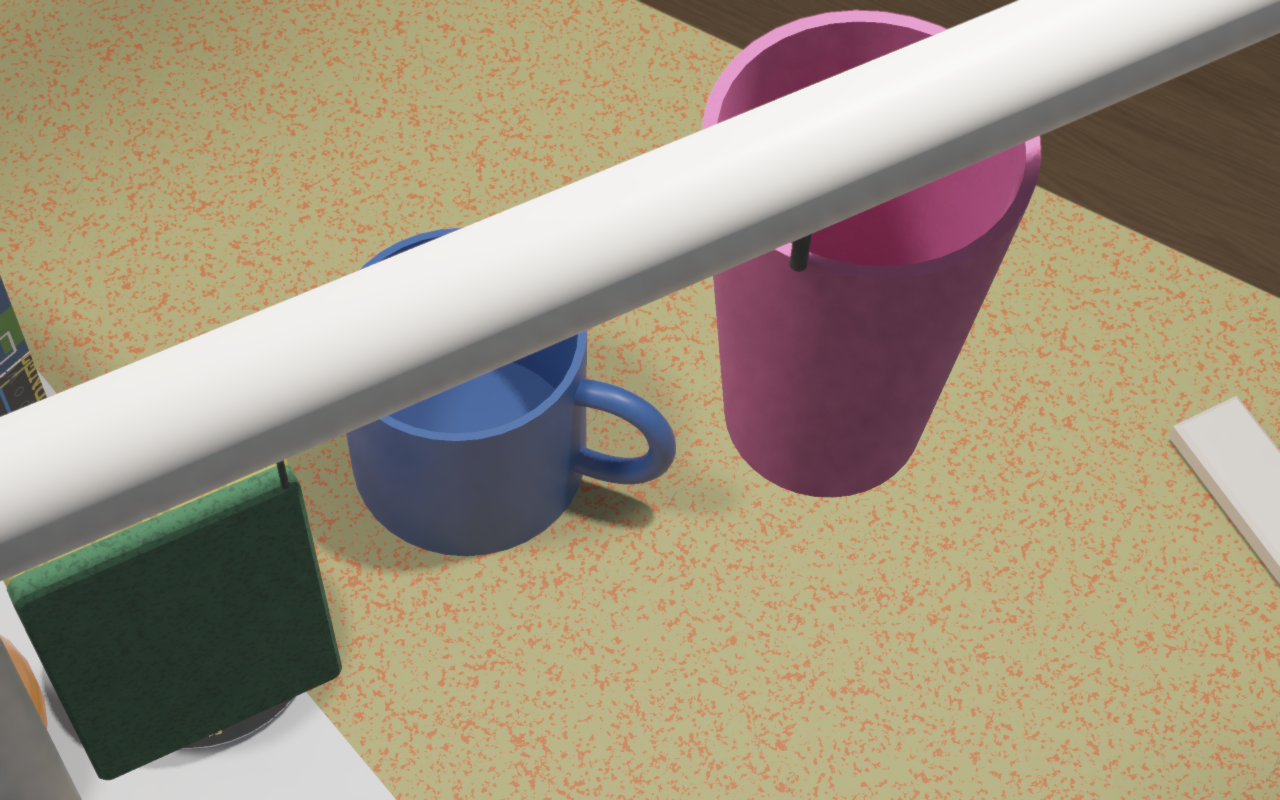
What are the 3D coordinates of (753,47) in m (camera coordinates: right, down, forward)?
(0.024, -0.074, 0.474)

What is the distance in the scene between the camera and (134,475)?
14.57 inches

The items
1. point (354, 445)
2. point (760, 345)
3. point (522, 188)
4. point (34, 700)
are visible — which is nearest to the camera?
point (760, 345)

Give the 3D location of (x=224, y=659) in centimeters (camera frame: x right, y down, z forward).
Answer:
(-8.4, 5.3, 45.6)

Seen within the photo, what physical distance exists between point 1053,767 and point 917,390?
0.340 metres

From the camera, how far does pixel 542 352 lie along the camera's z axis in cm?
85.9

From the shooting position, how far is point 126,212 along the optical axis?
917 mm

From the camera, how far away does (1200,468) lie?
855 mm

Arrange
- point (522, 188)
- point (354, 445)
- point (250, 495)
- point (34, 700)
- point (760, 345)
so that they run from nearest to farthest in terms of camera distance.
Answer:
point (250, 495), point (760, 345), point (34, 700), point (354, 445), point (522, 188)

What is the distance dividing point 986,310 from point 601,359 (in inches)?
6.15

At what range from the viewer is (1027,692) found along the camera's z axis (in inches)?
32.03

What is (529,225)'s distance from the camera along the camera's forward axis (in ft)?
1.286

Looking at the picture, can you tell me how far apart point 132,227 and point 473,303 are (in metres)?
0.559

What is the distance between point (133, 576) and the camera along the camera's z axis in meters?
0.414

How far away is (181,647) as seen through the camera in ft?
1.456

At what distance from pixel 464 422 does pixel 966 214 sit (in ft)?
1.288

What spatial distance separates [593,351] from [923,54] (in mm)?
479

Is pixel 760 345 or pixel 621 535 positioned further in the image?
pixel 621 535

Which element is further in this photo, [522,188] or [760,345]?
[522,188]

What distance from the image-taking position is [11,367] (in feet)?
2.631

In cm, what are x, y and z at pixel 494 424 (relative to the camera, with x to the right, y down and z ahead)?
(-5.6, 0.9, 86.3)

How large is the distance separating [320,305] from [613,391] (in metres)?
0.409

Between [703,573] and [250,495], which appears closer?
[250,495]
